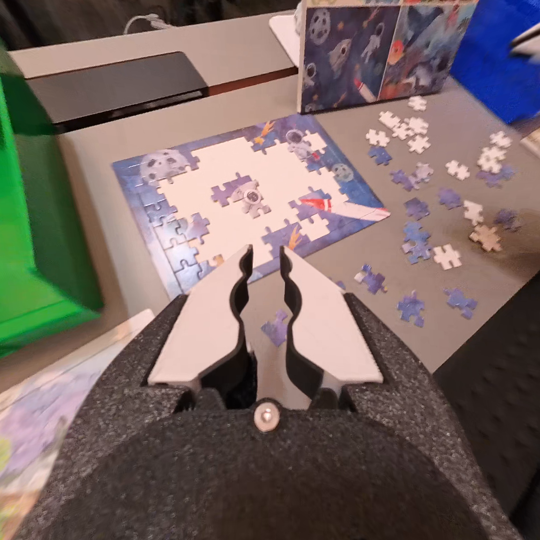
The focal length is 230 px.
camera-nearest of point x=213, y=94 and point x=106, y=229 = point x=106, y=229
estimated depth of point x=435, y=171 = 357 millimetres
depth to point x=311, y=18 = 286 millimetres
distance camera to point x=207, y=351 = 71 millimetres
point x=162, y=279 depth from viewpoint = 243 millimetres
point x=249, y=77 camera range = 380 millimetres
